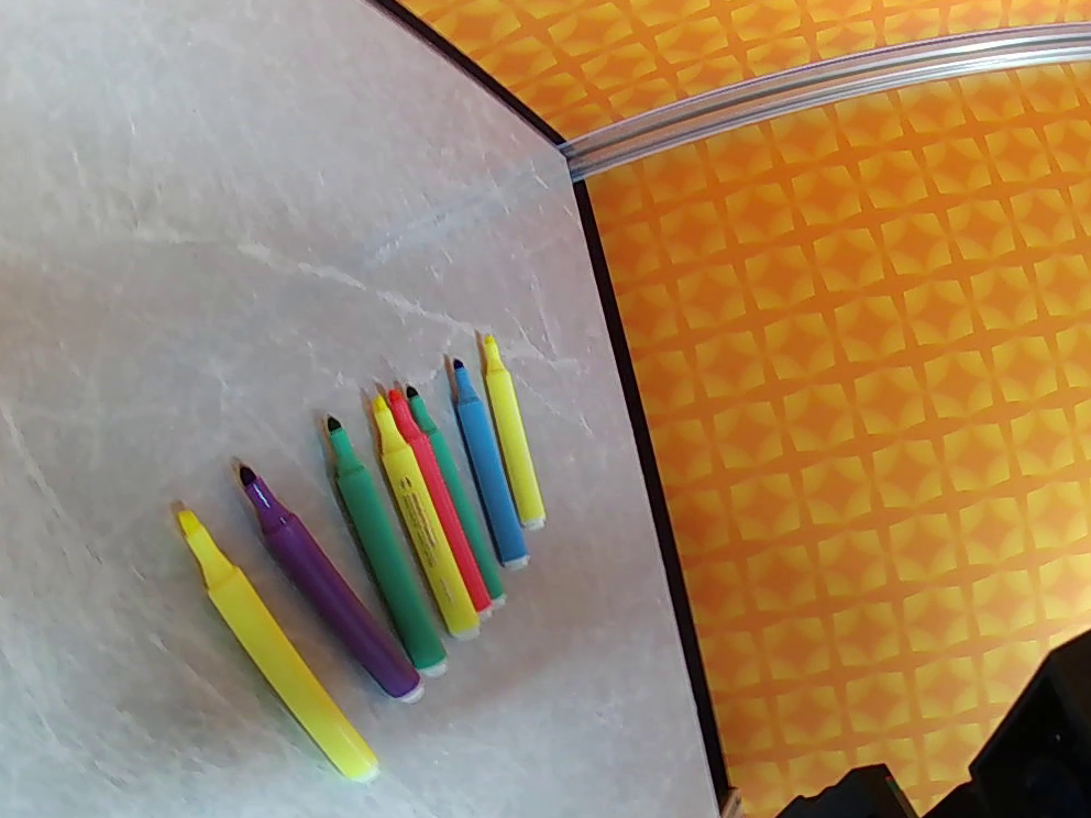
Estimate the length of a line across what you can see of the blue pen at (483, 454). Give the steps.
Physical size ≈ 12.2 cm
Endpoints: (457, 359), (516, 569)
Size in the image = √((516 - 457)² + (569 - 359)²) = 218 px
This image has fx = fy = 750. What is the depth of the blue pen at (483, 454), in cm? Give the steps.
Depth = focal length × physical size / size in the image = 750 × 12.2 / 218 = 42.0 cm
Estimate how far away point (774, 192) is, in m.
0.707
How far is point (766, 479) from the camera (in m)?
0.738
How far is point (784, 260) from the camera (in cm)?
71.1
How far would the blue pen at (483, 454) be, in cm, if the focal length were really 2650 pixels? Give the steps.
Depth = focal length × physical size / size in the image = 2650 × 12.2 / 218 = 148.3 cm
